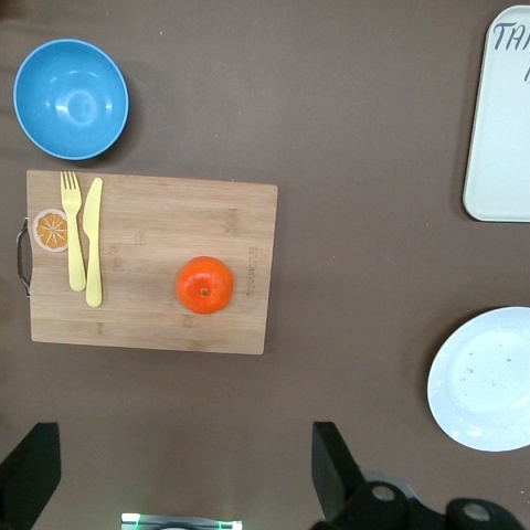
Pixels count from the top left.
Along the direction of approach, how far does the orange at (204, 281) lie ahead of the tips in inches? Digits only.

14.4

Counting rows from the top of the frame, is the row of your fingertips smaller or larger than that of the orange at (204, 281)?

larger

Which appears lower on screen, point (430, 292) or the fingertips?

the fingertips

